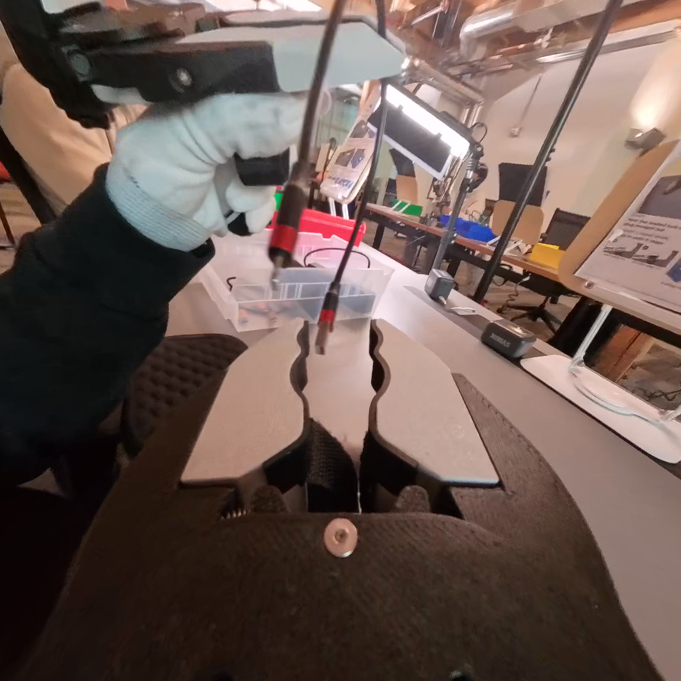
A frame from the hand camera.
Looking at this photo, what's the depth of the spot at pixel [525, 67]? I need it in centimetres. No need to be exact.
It's roughly 419cm from the lens.
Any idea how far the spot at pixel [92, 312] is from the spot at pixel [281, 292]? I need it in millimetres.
approx 234mm
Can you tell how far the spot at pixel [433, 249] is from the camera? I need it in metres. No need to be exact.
The depth is 2.69m.
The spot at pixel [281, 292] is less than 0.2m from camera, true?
No.
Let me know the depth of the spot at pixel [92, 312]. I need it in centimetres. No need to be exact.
About 19cm.
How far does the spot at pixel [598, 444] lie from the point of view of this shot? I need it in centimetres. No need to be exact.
Approximately 37cm.
